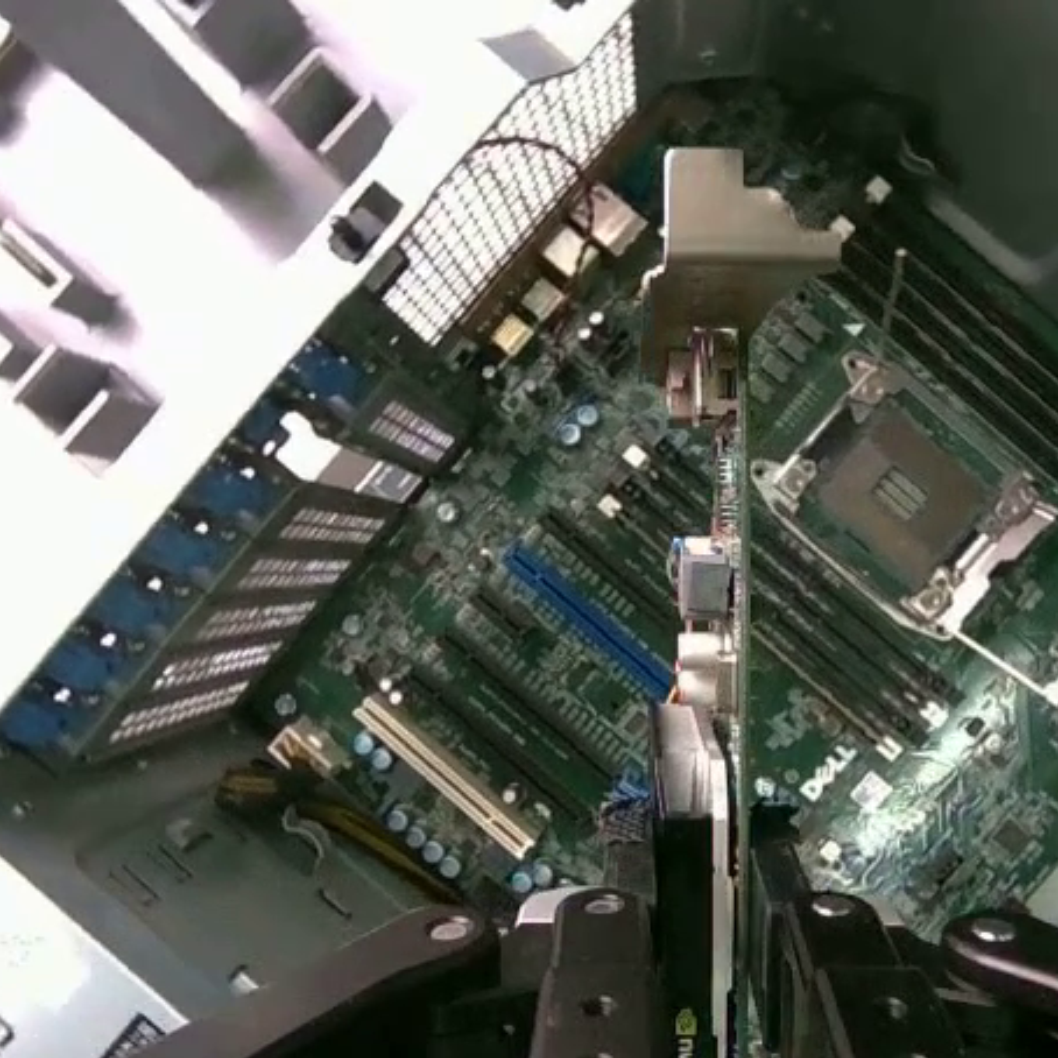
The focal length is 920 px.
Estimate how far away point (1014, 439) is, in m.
0.354
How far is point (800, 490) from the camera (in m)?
0.353
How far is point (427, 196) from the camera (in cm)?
21.4
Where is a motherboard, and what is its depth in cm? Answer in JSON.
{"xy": [1000, 604], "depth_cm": 35.6}
